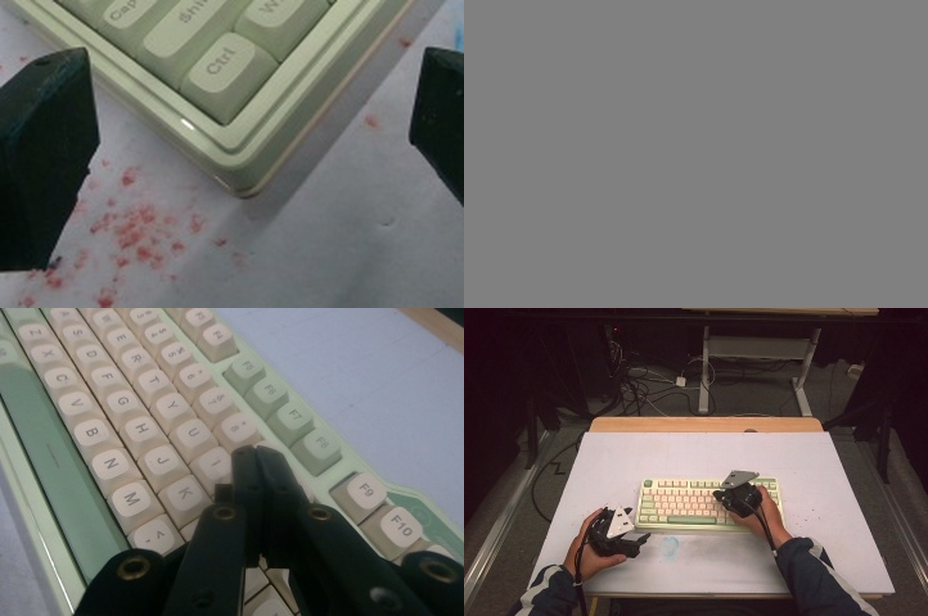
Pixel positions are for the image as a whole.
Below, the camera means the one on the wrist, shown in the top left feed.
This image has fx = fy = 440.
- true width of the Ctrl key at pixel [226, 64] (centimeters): 2
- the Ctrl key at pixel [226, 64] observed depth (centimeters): 12
